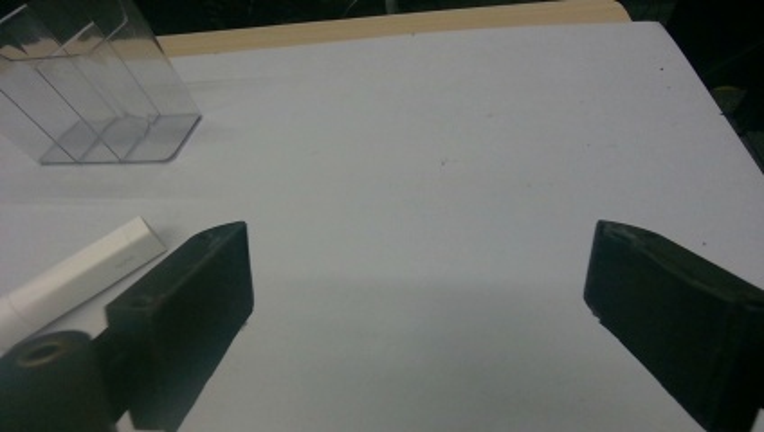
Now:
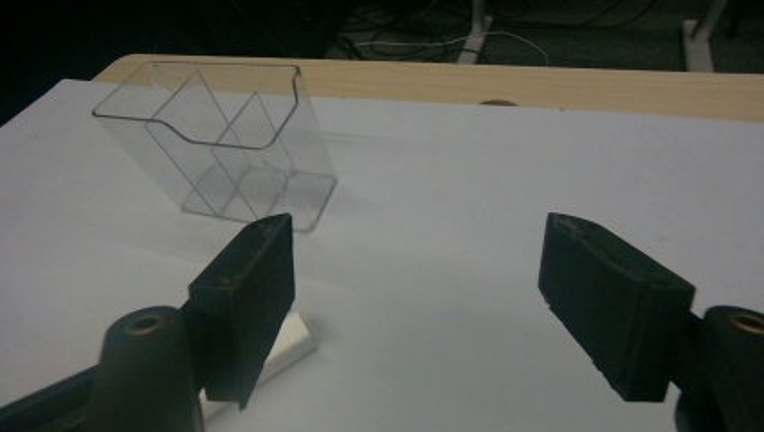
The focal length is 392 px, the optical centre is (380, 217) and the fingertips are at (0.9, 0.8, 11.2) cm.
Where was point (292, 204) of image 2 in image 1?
[154, 142]
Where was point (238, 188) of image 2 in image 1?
[101, 137]
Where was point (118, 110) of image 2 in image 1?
out of view
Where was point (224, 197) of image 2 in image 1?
[86, 146]
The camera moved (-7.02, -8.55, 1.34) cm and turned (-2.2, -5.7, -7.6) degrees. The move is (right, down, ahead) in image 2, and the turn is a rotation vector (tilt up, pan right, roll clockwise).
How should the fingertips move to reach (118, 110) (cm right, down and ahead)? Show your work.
In image 1: out of view, so can't triangulate
Depth by eye ≈ 26.6 cm
Right of the camera ≈ -18.0 cm
Down from the camera ≈ -7.3 cm
From the fingertips = (right, down, depth) - fingertips = (-18.0, -7.3, 26.6) - (0.9, 0.8, 11.2) = (-18.9, -8.1, 15.4) cm
Would the fingertips close on that exact spot? no
